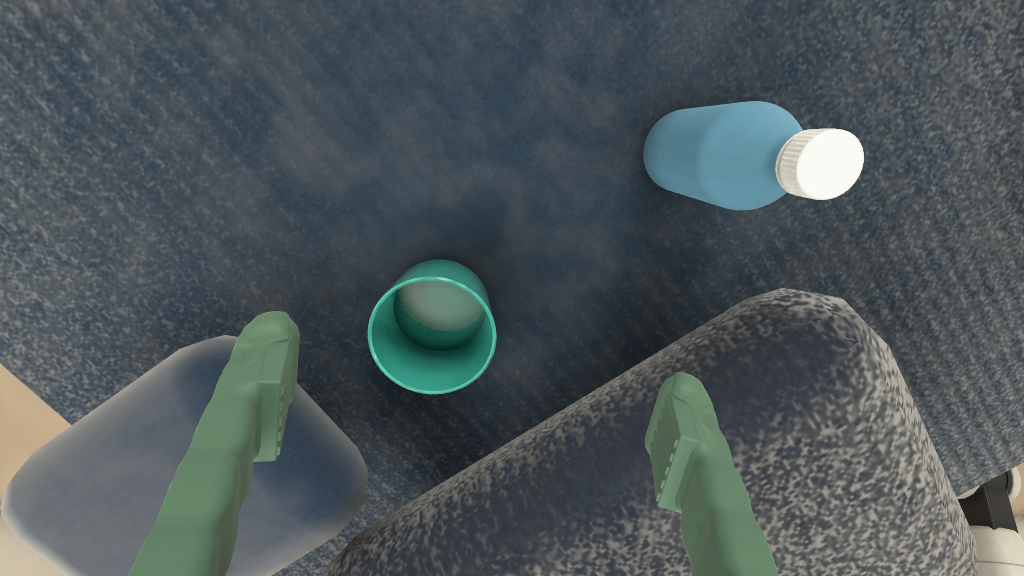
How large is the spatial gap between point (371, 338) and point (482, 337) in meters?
0.093

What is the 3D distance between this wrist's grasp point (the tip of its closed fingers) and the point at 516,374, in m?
0.279

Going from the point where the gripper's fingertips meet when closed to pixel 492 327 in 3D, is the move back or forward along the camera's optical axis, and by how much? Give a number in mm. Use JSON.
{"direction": "forward", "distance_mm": 183}

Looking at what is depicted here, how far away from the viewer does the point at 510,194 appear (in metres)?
0.397

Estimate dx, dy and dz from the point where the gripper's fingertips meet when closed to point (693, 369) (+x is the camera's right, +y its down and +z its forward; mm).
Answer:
(128, 19, 139)

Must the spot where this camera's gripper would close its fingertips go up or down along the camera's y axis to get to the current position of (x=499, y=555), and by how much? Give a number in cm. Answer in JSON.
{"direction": "down", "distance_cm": 13.7}

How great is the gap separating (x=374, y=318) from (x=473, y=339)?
0.327ft

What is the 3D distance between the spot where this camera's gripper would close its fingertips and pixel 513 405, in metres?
0.295

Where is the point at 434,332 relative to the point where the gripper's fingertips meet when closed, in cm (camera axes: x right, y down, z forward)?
(-5.7, 0.5, 24.8)

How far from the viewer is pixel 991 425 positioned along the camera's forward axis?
0.495 metres

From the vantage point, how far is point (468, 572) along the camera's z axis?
0.314 meters

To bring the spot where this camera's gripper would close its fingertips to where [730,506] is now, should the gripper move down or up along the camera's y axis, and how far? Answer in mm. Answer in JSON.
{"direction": "down", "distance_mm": 18}

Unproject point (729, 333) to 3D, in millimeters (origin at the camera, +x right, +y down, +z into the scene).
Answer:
(142, 30, 317)

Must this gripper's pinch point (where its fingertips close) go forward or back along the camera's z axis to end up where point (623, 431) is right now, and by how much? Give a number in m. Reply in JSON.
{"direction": "forward", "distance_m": 0.136}

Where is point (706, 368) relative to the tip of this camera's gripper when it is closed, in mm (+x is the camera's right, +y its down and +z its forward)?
(134, 17, 135)

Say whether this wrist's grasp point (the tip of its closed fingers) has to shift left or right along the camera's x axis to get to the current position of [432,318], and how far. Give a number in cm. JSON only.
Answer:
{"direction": "left", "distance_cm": 5.8}

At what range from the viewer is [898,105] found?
1.288ft

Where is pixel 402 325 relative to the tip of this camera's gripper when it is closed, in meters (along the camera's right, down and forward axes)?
(-0.084, -0.002, 0.244)

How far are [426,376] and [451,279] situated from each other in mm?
91

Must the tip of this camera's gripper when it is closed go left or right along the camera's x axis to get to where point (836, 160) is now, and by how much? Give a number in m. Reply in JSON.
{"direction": "right", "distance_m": 0.160}
